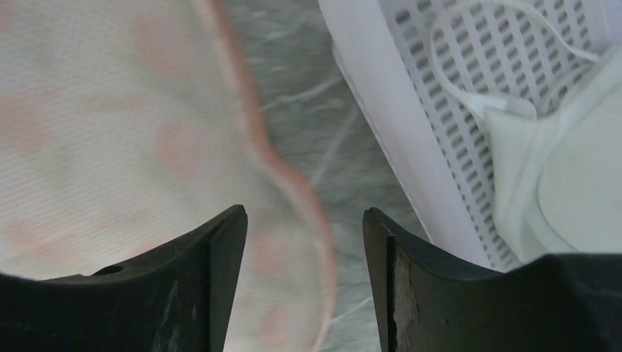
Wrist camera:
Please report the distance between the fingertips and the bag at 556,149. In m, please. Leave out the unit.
0.202
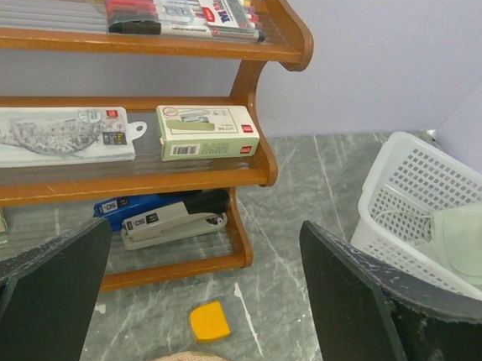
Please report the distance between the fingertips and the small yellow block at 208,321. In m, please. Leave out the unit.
0.324
